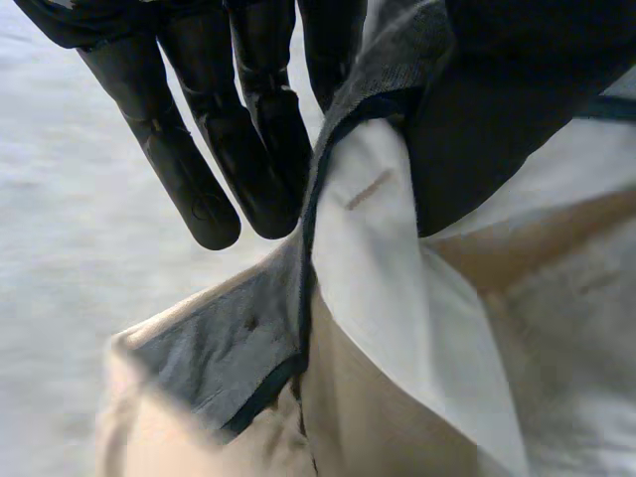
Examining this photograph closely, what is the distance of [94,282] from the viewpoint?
22.38 inches

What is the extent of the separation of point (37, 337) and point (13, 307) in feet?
0.16

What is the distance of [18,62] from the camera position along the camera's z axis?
59.6cm

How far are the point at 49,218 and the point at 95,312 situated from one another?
152 mm

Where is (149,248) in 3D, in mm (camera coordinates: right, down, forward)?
(-275, 11, 632)

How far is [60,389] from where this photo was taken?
50.5 centimetres

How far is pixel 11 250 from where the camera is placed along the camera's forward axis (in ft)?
1.70

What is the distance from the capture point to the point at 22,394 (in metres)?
0.48

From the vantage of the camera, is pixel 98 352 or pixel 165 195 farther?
pixel 165 195

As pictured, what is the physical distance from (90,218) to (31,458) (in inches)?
12.71

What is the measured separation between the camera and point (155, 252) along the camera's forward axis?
2.091 ft

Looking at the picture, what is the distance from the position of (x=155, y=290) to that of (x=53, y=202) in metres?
0.20

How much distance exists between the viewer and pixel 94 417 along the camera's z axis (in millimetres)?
519

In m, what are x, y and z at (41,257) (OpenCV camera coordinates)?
(-0.385, 0.022, 0.536)

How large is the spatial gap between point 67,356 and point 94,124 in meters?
0.37

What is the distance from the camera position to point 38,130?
1.913 feet

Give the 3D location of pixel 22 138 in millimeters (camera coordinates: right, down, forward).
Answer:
(-435, -152, 567)

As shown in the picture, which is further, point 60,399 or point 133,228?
point 133,228

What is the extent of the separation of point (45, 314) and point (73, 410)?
13.3 centimetres

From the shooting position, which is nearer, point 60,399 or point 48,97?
point 60,399

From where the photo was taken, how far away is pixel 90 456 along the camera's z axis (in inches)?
19.83
